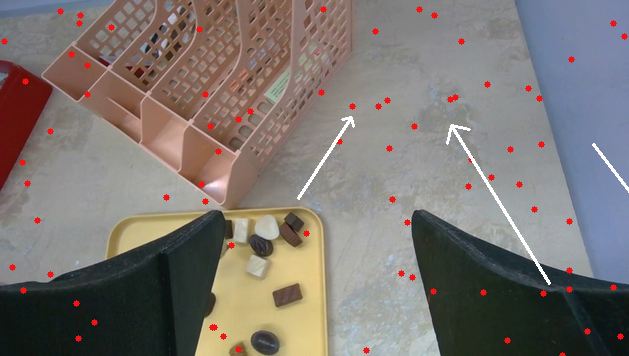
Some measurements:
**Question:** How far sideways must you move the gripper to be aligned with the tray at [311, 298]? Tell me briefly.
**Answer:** Close to 1 cm to the left.

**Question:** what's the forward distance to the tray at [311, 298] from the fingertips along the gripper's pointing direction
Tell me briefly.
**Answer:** Around 6 cm to go.

